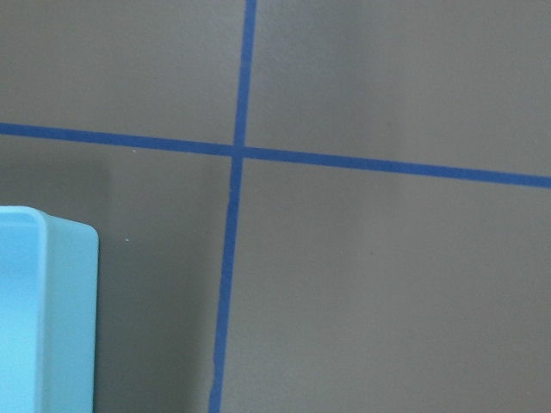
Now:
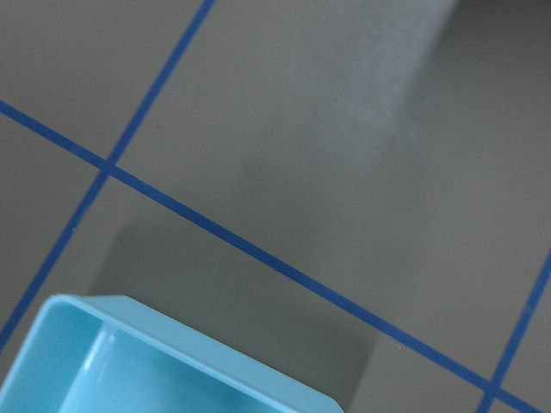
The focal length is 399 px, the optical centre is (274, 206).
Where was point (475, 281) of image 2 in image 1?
[192, 63]
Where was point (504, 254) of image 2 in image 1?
[210, 25]
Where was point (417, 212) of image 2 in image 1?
[109, 21]
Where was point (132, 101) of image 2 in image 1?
out of view
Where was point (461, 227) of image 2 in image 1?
[158, 17]
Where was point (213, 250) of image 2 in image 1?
out of view
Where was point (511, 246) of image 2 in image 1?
[214, 15]
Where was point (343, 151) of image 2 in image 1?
out of view
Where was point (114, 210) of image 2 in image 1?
out of view
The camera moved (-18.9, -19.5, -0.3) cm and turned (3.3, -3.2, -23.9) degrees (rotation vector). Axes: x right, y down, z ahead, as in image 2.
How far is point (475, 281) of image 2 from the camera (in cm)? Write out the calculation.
Match in image 1: (192, 63)
Lens distortion: small
With the camera's turn undone = (192, 63) rotated by (-3.3, 3.2, 23.9) degrees = (274, 73)
Parallax in y = 73 − 281 = -208 px
Pixels from centre = 73 − 206 = -133 px
Depth = (focal length × move down − pixels from centre × move ahead) ÷ parallax = (399 × (-19.5) − (-133) × (-0.3)) ÷ (-208) = (-7780.5 − 39.9) ÷ (-208) = -7820.4 ÷ (-208) = 37.6 cm
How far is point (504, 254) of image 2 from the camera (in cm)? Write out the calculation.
Match in image 1: (210, 25)
Lens distortion: small
With the camera's turn undone = (210, 25) rotated by (-3.3, 3.2, 23.9) degrees = (305, 46)
Parallax in y = 46 − 254 = -208 px
Pixels from centre = 46 − 206 = -160 px
Depth = (focal length × move down − pixels from centre × move ahead) ÷ parallax = (399 × (-19.5) − (-160) × (-0.3)) ÷ (-208) = (-7780.5 − 48) ÷ (-208) = -7828.5 ÷ (-208) = 37.6 cm
